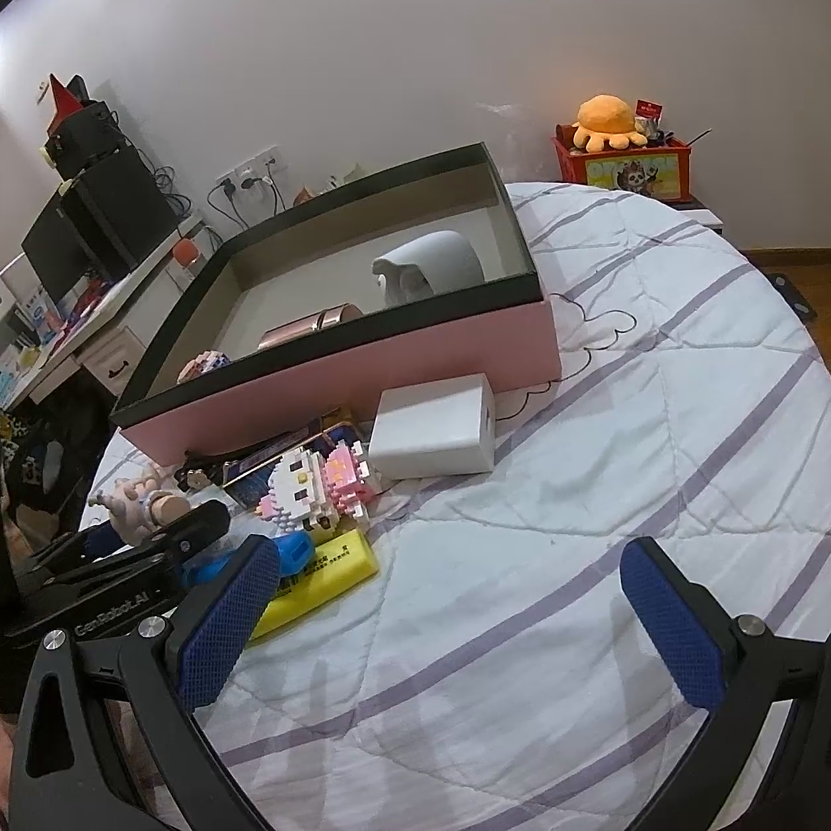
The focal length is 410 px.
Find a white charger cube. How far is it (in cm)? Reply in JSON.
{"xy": [435, 427], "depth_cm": 16.5}
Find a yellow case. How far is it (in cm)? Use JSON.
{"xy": [322, 574], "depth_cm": 15.2}
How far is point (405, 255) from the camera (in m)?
0.19
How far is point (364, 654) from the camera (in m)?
0.13
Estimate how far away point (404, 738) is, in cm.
10.9
